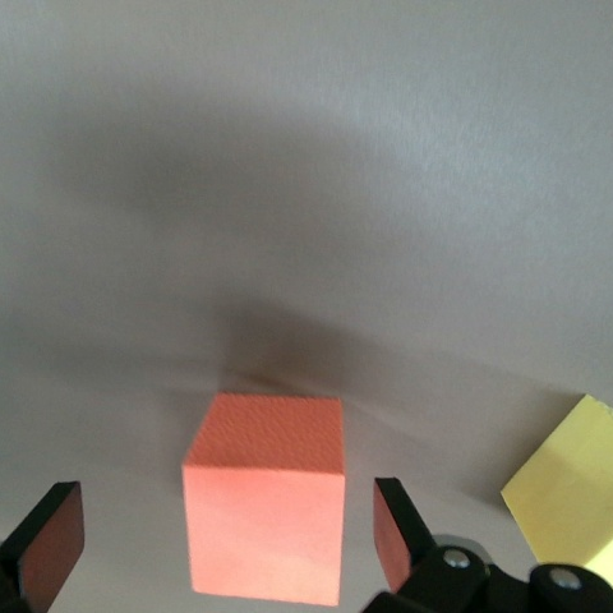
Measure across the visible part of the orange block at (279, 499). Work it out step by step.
Physical span ~ 6.2 cm
Edges: (184, 494), (343, 503)
Span in the image = sqrt((343 - 184)**2 + (503 - 494)**2) = 159 px
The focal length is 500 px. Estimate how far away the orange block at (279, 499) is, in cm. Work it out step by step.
Distance from the camera = focal length * physical span / span in the image = 500 * 6.2 / 159 = 19.5 cm
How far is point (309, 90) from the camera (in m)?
0.193
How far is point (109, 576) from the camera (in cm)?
27.9
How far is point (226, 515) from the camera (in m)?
0.196
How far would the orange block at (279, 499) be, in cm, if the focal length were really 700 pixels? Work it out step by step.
Distance from the camera = focal length * physical span / span in the image = 700 * 6.2 / 159 = 27.3 cm
